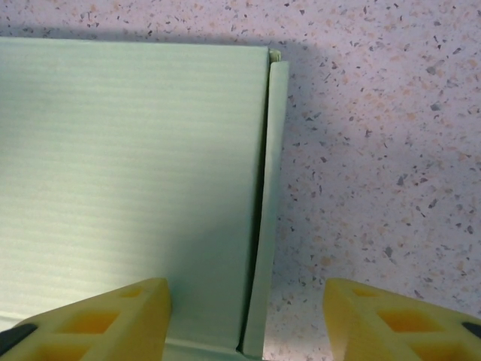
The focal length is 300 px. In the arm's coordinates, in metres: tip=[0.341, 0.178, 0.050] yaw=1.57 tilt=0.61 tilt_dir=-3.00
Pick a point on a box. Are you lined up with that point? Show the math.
Box: pixel (140, 147)
Spot straight below the gripper: (246, 292)
Offset right in the picture ≈ -0.036 m
Offset up in the picture ≈ 0.049 m
Picture right, in the arm's axes = (cos(yaw), sin(yaw)) = (cos(1.57), sin(1.57)) = (0.001, 1.000)
Picture up, in the arm's axes = (-sin(yaw), cos(yaw)) = (-1.000, 0.001)
Move = offset right × picture right + offset up × picture up = -0.036 × (0.001, 1.000) + 0.049 × (-1.000, 0.001) = (-0.049, -0.036) m
New position = tip + move = (0.341, 0.178) + (-0.049, -0.036) = (0.292, 0.142) m
Distance to move = √((-0.049)² + (-0.036)²) = 0.061 m
Lined up (within 0.02 m)? 0.061 ≥ 0.02, so no
